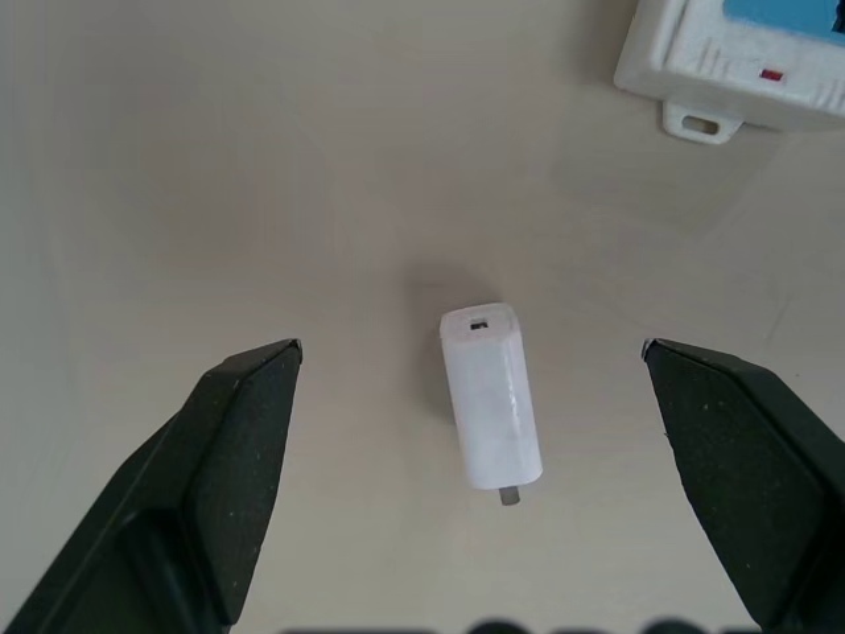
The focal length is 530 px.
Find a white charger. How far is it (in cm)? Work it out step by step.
Position in the image: (490, 411)
Edge pixels: (453, 411), (531, 398)
Size in the image = √((531 − 453)² + (411 − 398)²) = 79 px
Actual size ≈ 2.2 cm
Depth = focal length × actual size / size in the image = 530 × 2.2 / 79 = 14.8 cm
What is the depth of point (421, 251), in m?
0.16
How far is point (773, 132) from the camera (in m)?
0.14
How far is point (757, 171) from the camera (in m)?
0.15
